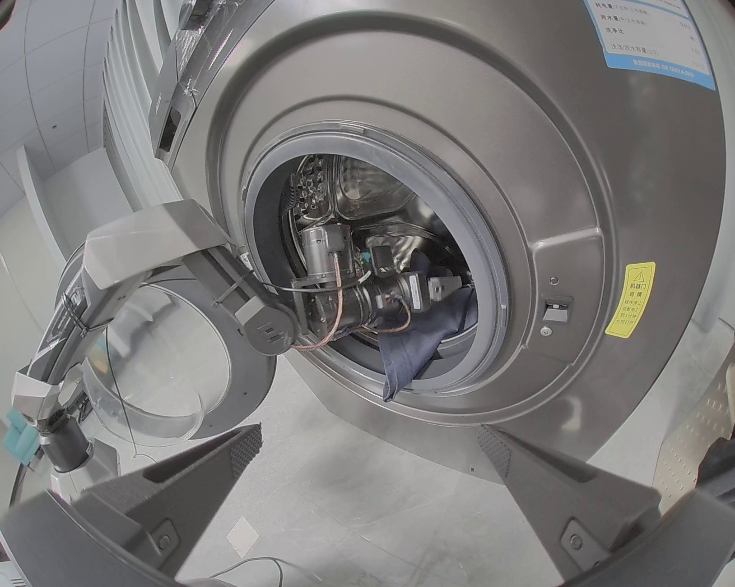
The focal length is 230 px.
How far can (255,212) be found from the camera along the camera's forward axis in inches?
9.91

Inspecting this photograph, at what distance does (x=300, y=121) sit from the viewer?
15.4 centimetres

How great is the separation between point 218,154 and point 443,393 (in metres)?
0.389

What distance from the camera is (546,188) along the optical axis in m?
0.098

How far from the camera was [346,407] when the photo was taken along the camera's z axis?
0.504 meters

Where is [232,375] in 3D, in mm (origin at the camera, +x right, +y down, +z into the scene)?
(-245, 146, 374)

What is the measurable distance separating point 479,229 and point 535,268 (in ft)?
0.146

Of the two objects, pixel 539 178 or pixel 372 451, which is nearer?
pixel 539 178

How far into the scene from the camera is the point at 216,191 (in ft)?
0.881

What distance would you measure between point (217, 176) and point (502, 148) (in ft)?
1.006

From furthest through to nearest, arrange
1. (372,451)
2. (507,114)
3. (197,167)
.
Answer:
(372,451)
(197,167)
(507,114)

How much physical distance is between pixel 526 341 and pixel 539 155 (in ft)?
0.429

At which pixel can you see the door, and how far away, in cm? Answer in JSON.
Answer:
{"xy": [174, 414], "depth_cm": 36.7}

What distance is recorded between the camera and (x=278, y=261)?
33.9 centimetres

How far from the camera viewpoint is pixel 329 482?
18.65 inches

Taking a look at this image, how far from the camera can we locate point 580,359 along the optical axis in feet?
0.433

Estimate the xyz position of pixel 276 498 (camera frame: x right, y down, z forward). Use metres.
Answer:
(-0.242, 0.538, 0.460)

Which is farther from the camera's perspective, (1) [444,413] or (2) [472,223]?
(1) [444,413]
